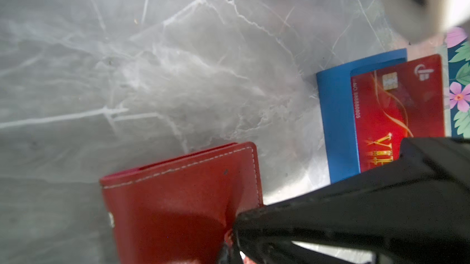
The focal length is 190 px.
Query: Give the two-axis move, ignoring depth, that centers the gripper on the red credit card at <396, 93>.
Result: 121 millimetres right / 58 millimetres up
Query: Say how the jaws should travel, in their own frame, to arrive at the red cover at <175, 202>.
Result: 26 millimetres left / 31 millimetres up / 0 millimetres forward
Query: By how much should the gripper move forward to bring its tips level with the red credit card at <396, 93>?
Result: 78 millimetres
